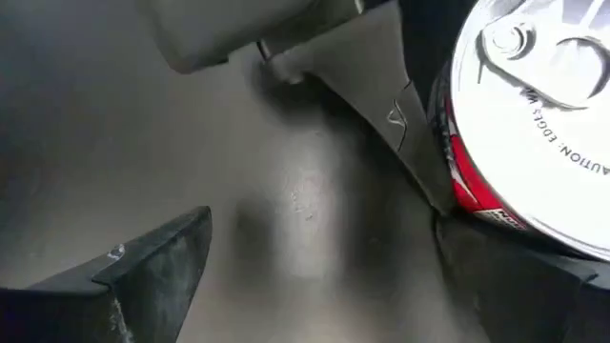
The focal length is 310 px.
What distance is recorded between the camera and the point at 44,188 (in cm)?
13.7

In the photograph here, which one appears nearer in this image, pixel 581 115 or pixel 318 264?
pixel 581 115

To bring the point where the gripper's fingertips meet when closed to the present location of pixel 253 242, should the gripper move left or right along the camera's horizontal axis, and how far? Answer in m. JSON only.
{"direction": "left", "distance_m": 0.031}

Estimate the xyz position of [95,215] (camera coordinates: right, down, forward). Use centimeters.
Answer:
(-9.0, 1.9, 13.3)

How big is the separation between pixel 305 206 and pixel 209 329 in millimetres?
62

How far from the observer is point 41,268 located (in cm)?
13.3

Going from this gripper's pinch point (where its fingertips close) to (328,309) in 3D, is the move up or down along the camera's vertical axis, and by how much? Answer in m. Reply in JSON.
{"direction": "down", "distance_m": 0.033}

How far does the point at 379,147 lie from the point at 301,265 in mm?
54

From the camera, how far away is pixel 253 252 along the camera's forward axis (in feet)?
0.400

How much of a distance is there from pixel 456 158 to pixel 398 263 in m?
0.046

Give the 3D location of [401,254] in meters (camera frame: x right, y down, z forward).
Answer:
(0.036, 0.030, 0.112)

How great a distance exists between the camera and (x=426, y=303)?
109 millimetres

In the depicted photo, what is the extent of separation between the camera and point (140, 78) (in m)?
0.133

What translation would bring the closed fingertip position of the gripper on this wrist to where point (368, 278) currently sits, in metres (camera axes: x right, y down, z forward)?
(0.013, 0.021, 0.005)

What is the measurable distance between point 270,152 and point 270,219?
0.086 ft

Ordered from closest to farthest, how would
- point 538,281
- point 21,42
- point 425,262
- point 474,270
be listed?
1. point 538,281
2. point 474,270
3. point 425,262
4. point 21,42

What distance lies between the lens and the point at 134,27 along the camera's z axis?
0.136 m

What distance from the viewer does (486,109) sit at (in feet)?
0.248

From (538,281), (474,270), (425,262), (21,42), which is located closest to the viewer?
(538,281)

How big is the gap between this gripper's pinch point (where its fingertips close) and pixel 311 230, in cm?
1.3

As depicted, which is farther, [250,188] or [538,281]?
[250,188]

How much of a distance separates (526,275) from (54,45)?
198mm

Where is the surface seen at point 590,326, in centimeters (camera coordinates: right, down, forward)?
(5.3, 2.9, 5.7)

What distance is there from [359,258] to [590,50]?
8.7 centimetres

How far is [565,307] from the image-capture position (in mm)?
62

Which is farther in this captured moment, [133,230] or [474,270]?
[133,230]

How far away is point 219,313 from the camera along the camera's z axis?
0.121 meters
